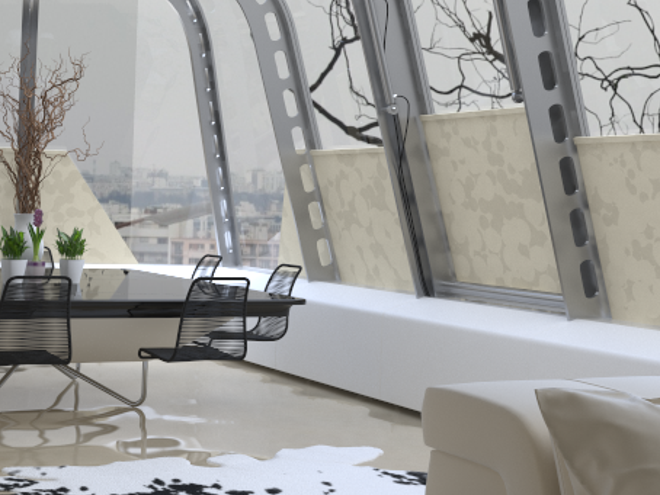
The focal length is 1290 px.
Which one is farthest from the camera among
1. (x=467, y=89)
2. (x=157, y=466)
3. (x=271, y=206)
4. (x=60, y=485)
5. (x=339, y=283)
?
(x=271, y=206)

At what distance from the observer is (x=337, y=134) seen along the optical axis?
376 inches

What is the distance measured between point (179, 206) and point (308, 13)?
2.77 m

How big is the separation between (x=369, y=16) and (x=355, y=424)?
8.41 ft

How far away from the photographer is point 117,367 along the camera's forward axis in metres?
9.95

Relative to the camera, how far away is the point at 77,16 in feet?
35.2

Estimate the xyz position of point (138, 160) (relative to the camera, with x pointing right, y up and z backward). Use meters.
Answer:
(-1.69, 0.77, -11.31)

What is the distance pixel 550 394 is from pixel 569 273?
14.4ft

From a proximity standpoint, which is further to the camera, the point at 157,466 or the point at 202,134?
the point at 202,134

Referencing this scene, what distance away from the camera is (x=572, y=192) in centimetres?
732

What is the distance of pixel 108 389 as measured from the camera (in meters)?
8.17

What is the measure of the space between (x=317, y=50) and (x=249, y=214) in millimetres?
2259

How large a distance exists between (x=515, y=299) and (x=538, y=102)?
1393 mm

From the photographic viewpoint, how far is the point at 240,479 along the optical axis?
6.07 meters

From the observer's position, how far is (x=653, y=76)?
6.60 m

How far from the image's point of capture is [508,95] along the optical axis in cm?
767

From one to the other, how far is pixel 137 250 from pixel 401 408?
390 cm

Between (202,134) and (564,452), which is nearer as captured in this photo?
(564,452)

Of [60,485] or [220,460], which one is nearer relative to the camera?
[60,485]

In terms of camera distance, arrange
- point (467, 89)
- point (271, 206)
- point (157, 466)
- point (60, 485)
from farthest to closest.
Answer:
point (271, 206)
point (467, 89)
point (157, 466)
point (60, 485)

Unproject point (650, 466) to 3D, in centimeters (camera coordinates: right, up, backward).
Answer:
(67, -46, -277)

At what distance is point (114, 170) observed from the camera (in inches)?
444

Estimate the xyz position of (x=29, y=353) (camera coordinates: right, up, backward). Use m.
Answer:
(-1.62, -0.57, -6.90)
